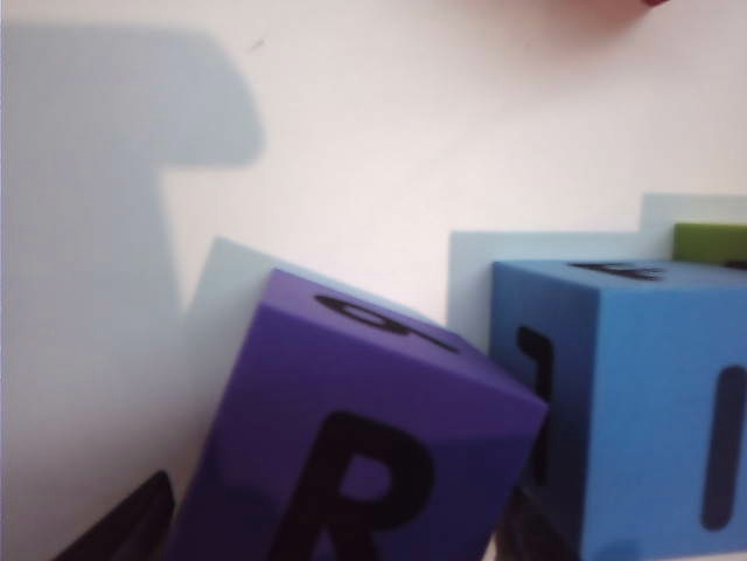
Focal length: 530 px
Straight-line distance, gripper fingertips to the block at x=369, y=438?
0.8 in
